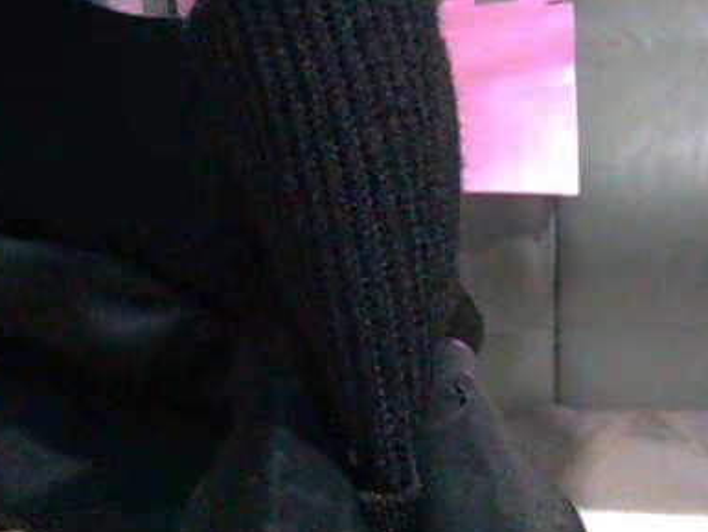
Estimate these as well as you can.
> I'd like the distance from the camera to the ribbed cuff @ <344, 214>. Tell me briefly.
Roughly 6 cm from the viewpoint.
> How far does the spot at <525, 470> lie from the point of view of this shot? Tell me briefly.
It's about 7 cm away.
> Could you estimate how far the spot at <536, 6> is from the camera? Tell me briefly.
The camera is 80 cm from the spot at <536, 6>.
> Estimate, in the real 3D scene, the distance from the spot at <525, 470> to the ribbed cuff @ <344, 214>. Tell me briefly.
Roughly 3 cm.
